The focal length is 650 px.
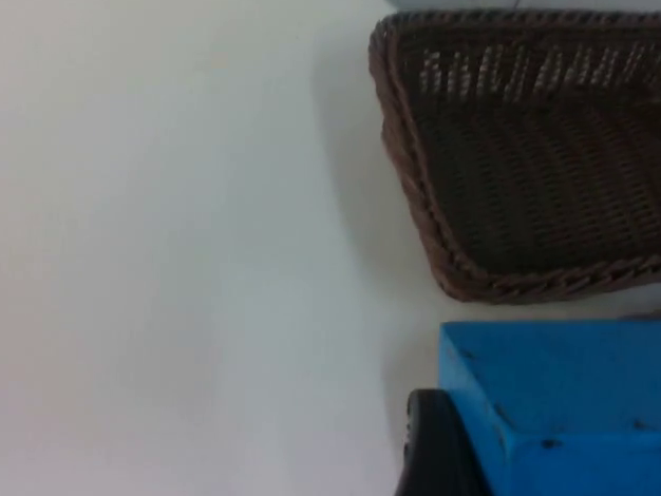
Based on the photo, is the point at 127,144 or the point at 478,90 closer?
the point at 127,144

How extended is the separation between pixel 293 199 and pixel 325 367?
0.109 meters

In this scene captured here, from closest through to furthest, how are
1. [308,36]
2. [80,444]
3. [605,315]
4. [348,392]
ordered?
[80,444], [348,392], [605,315], [308,36]

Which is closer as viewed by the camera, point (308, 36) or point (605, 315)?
point (605, 315)

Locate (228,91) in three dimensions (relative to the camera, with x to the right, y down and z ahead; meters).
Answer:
(-0.067, -0.104, 0.431)

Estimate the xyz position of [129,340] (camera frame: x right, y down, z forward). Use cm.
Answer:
(-10.7, 4.9, 34.6)

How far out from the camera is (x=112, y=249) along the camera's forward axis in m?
0.366

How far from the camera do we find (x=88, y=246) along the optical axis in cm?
36.3

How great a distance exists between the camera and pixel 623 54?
45.9cm

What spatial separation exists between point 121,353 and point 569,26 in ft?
1.127

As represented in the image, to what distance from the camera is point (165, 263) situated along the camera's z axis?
36.9 centimetres

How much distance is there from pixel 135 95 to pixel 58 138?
0.182ft

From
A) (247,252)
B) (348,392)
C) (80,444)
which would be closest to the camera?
(80,444)

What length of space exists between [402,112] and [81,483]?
0.252 m

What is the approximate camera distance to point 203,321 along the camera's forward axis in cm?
35.9

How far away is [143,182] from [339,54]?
0.173 m

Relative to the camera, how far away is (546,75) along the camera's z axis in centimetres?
45.2

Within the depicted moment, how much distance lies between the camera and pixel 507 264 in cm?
39.7

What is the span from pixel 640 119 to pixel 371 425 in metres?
0.310

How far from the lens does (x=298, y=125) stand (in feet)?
1.419

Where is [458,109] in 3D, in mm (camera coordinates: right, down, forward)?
(88, -95, 446)

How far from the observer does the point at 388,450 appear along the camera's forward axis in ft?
1.150

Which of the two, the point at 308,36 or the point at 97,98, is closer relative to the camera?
the point at 97,98
